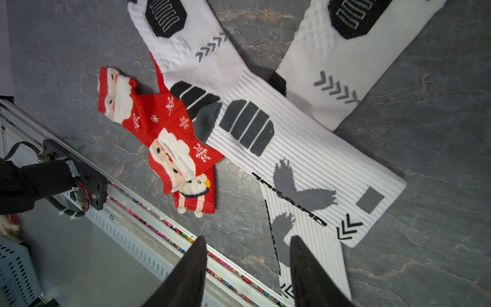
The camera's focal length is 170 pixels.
Does moving the Santa socks near (159, 119) to the image centre require increasing its x-coordinate?

Yes

If a tool sweeps the Santa socks near (159, 119) rightward in the camera image, does the Santa socks near (159, 119) get closer to the white graphic socks near (265, 132)?

Yes

